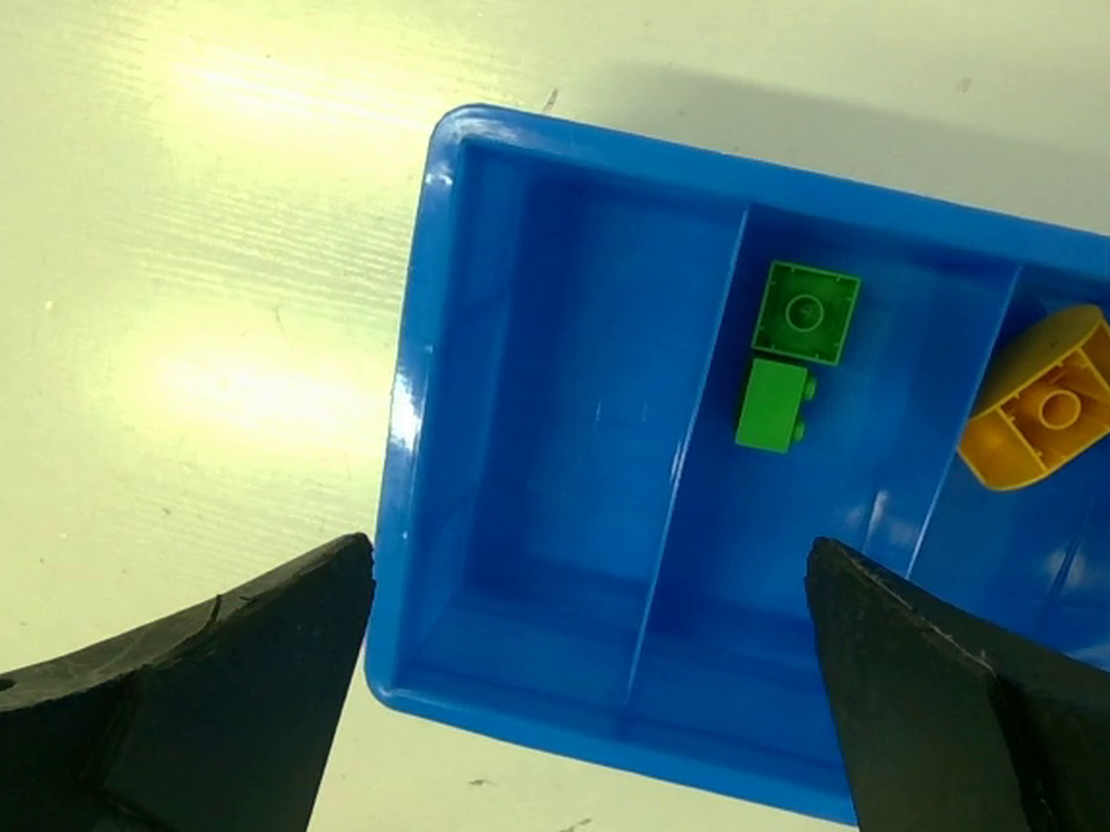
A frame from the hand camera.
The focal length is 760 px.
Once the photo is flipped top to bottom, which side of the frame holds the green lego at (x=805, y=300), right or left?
right

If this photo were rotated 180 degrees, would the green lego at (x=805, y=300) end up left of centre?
yes

